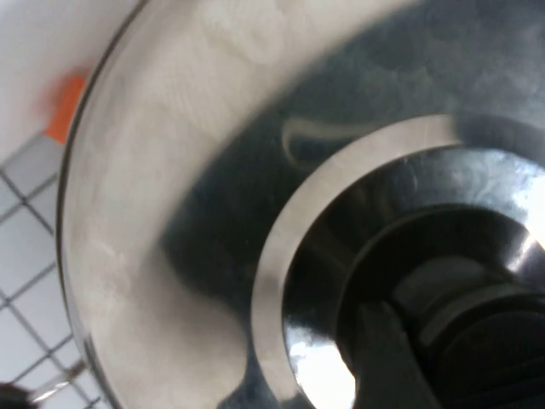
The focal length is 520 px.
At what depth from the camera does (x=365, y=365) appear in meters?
0.09

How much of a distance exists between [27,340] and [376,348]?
25.8cm

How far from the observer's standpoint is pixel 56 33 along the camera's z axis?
235mm

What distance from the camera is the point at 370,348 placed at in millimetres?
90

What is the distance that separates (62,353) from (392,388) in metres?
0.26

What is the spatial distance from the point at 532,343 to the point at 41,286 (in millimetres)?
263

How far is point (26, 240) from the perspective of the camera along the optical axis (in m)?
0.29

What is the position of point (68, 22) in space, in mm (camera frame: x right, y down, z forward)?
(-91, -88, 236)

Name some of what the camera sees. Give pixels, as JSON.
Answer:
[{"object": "lid", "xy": [154, 214]}]

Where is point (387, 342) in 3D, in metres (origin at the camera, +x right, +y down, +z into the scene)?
(0.021, 0.022, 0.092)

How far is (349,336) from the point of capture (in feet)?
0.42

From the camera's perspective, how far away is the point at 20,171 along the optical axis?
28.6 cm

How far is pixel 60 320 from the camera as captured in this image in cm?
29.3

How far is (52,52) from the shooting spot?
23.9 centimetres
